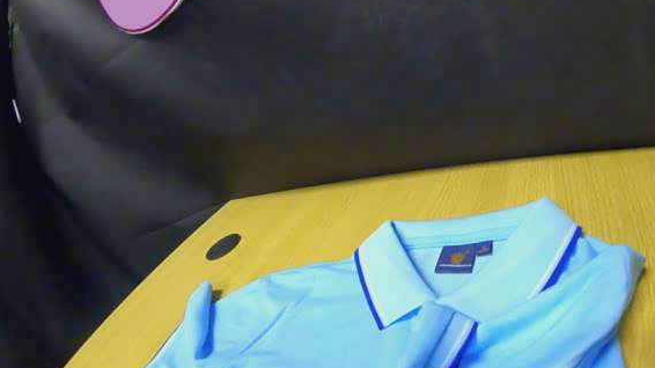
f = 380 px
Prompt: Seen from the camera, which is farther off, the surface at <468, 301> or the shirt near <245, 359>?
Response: The shirt near <245, 359> is farther.

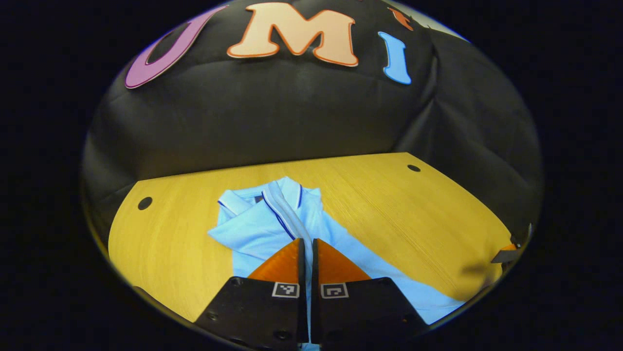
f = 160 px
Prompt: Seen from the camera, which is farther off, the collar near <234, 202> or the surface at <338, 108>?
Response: The surface at <338, 108> is farther.

